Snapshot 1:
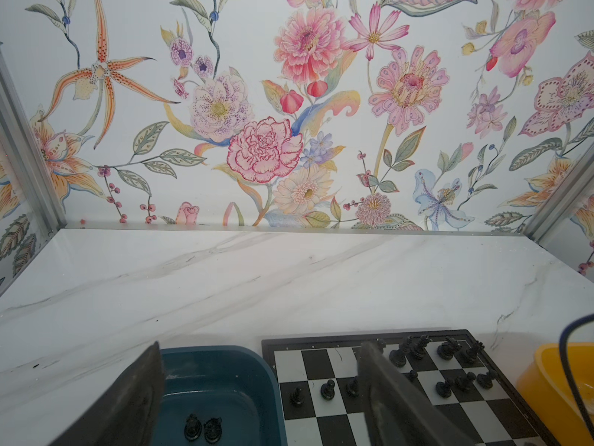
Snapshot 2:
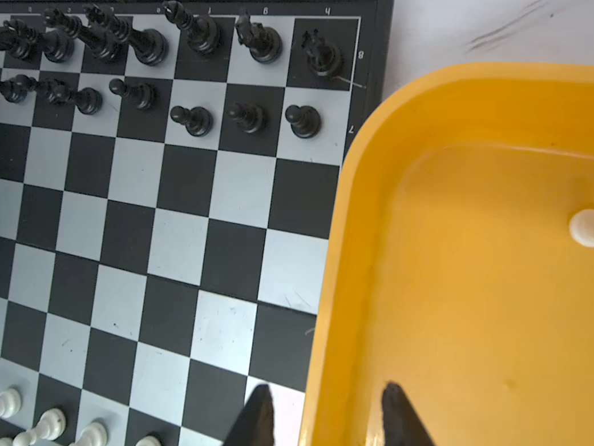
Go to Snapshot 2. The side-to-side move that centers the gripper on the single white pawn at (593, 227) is 12.1 centimetres to the right.
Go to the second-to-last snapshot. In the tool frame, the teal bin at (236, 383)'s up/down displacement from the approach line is 21.0 centimetres down.
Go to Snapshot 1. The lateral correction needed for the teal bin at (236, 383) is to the left.
